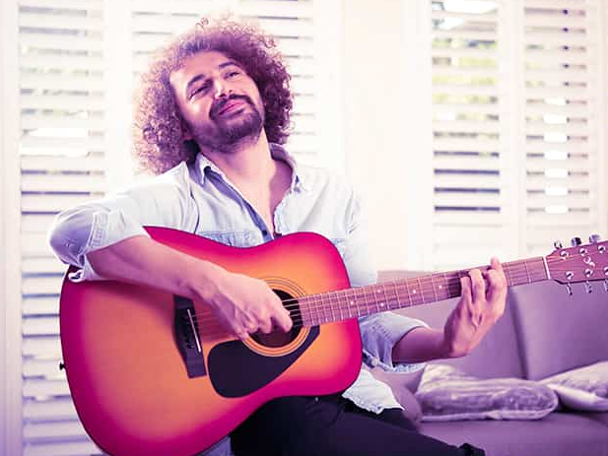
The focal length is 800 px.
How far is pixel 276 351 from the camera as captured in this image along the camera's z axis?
1527mm

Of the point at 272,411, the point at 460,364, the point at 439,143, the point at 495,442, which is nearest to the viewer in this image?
the point at 272,411

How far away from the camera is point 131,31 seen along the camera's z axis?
116 inches

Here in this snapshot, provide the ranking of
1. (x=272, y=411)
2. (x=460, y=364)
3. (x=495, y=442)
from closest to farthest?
(x=272, y=411) < (x=495, y=442) < (x=460, y=364)

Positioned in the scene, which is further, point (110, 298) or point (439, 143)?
point (439, 143)

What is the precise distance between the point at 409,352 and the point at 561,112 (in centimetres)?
186

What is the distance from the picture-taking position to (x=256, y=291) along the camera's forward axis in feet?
4.81

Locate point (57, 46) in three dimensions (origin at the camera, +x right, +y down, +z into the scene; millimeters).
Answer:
(-888, -654, 2901)

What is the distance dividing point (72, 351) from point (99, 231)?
0.22 meters

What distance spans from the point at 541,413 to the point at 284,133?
3.56ft

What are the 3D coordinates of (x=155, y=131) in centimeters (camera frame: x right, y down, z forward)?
(-39, -25, 209)

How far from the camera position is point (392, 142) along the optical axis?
3148 millimetres

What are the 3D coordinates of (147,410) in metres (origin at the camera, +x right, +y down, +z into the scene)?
(-0.28, 0.33, 1.45)

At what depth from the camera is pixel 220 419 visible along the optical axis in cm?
146

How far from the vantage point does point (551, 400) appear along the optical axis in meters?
2.31

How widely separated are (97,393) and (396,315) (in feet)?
2.28

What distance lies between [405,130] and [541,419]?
1299 millimetres

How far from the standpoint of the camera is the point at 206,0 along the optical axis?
299cm

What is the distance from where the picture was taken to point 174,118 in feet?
6.63

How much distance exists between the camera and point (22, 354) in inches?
113

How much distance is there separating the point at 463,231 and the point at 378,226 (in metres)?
0.34

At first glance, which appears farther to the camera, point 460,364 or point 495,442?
point 460,364

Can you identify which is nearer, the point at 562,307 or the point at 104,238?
the point at 104,238
